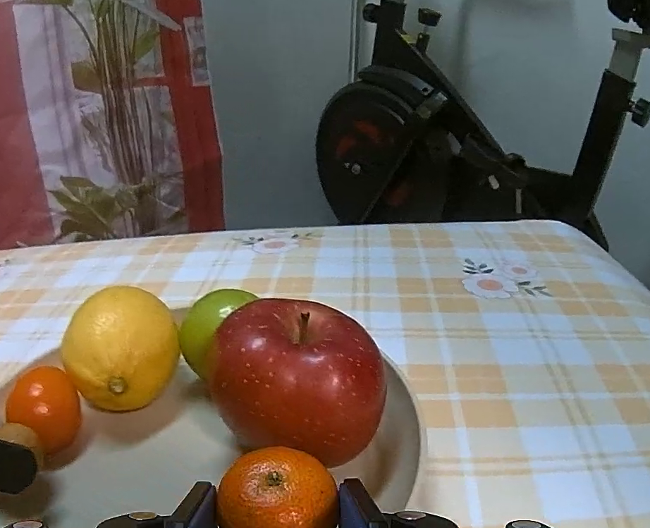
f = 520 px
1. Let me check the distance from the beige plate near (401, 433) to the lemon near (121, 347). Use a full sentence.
The beige plate near (401, 433) and the lemon near (121, 347) sit about 11.9 centimeters from each other.
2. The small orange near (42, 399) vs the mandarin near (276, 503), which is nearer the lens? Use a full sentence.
Between the small orange near (42, 399) and the mandarin near (276, 503), the one closer to the camera is the mandarin.
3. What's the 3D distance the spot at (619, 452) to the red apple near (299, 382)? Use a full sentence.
The direct distance between the spot at (619, 452) and the red apple near (299, 382) works out to 14.9 centimeters.
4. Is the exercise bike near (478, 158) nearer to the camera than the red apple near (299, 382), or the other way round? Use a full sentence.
Of the red apple near (299, 382) and the exercise bike near (478, 158), nearest the camera position is the red apple.
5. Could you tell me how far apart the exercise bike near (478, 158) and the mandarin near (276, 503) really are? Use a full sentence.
The exercise bike near (478, 158) and the mandarin near (276, 503) sit about 88.6 centimeters from each other.
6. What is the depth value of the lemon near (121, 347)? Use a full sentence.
The camera depth at the lemon near (121, 347) is 20.6 centimeters.
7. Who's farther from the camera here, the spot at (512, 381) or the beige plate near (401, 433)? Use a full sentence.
Comparing the spot at (512, 381) with the beige plate near (401, 433), the object at greater depth is the spot at (512, 381).
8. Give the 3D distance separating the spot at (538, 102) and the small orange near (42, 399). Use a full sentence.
Taking depth into account, the spot at (538, 102) and the small orange near (42, 399) are 133.2 centimeters apart.
